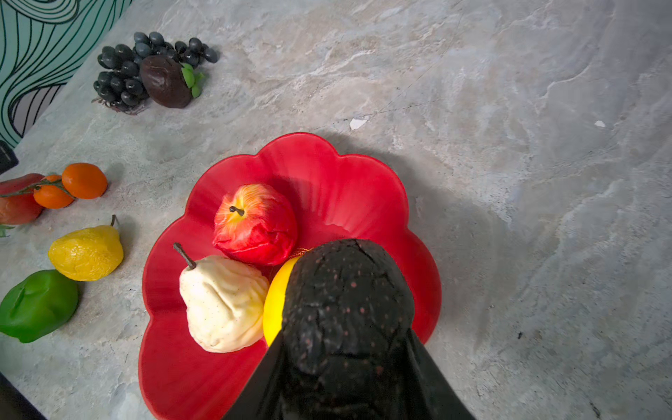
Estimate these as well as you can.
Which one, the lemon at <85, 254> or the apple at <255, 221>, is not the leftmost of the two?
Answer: the apple
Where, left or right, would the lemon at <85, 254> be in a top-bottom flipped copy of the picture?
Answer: left
